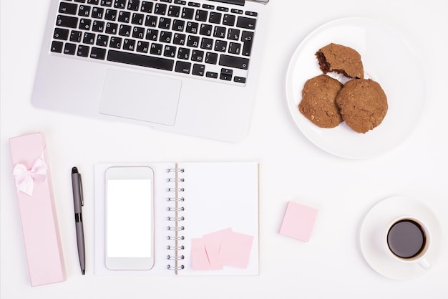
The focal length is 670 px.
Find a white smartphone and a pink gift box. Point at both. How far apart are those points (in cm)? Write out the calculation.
White smartphone: pixel (129, 218), depth ≈ 91.1 cm
Pink gift box: pixel (36, 209), depth ≈ 90.4 cm
Offset across the image ≈ 12.5 cm
Depth offset = 91.1 - 90.4 = 0.7 cm
Total distance = √(offset across the image² + depth offset²) = √(12.5² + 0.7²) = 12.5 cm
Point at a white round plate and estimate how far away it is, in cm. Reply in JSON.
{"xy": [378, 68], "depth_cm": 89.4}
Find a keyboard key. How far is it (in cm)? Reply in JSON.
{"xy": [140, 60], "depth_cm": 89.9}
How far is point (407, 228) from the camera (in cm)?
87.8
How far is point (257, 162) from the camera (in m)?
0.910
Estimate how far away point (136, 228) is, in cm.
91.0
